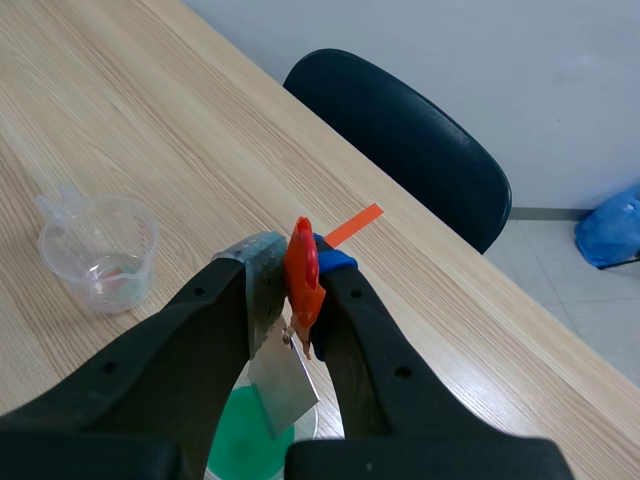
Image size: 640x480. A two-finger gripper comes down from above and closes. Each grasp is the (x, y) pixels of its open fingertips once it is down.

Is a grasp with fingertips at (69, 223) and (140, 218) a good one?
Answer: No

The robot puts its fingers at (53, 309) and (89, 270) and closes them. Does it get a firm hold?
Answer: Yes

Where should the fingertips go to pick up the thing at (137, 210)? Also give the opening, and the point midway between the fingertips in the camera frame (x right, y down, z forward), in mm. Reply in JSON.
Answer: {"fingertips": [[32, 240], [85, 254]], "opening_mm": 49, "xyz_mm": [-246, 9, 356]}

